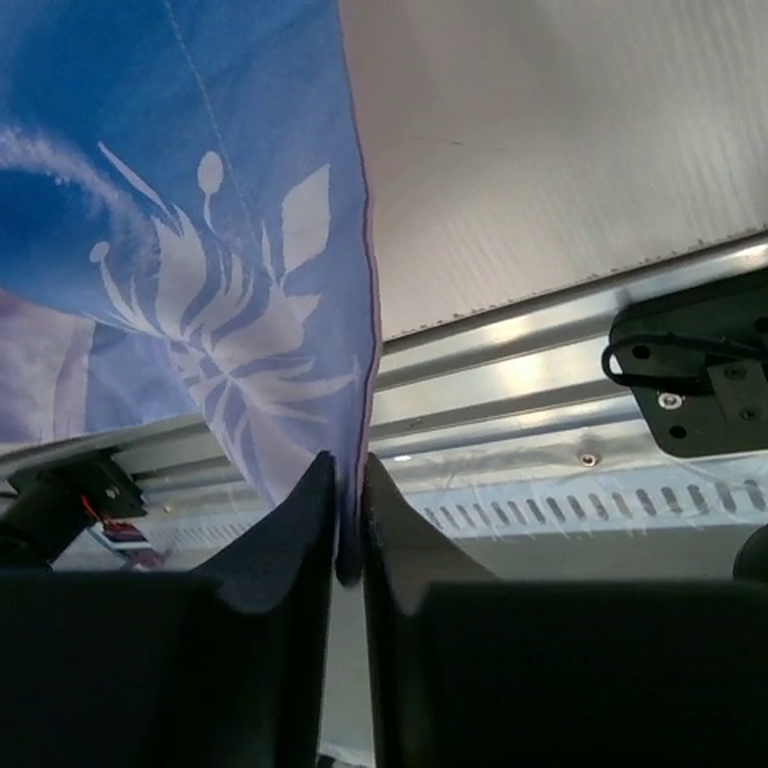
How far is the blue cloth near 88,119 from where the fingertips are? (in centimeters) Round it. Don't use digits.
Twenty centimetres.
